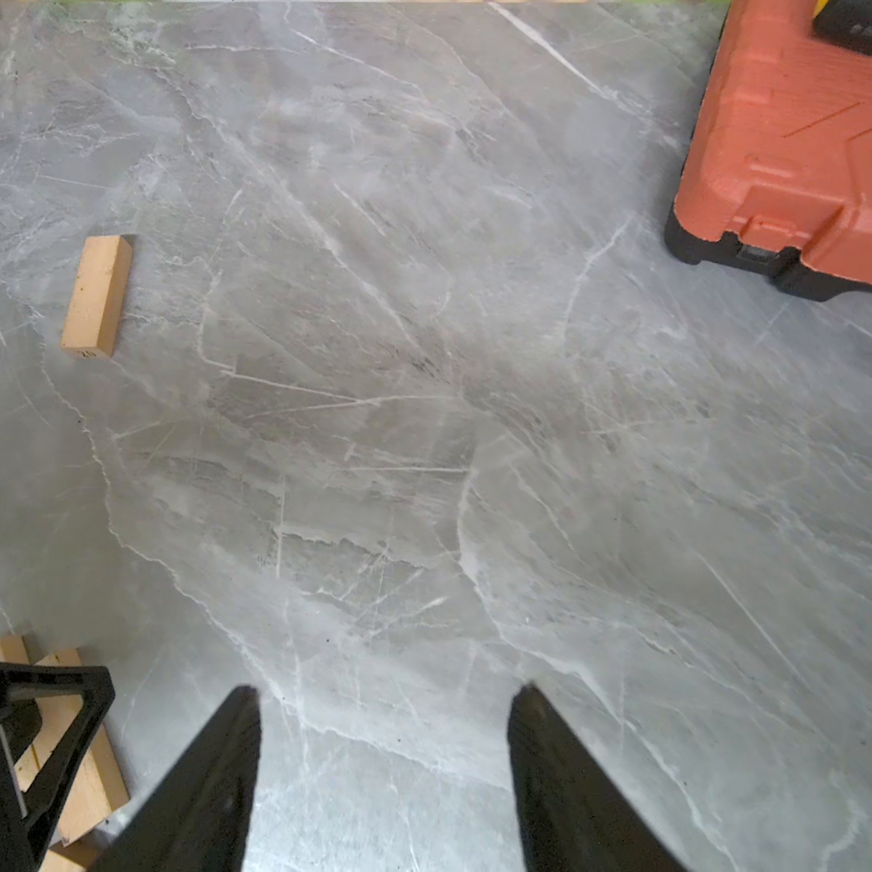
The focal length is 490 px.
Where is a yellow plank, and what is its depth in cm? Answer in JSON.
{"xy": [100, 285], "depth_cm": 30.3}
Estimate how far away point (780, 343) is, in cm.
25.8
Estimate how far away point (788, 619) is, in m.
0.22
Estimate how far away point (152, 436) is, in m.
0.28
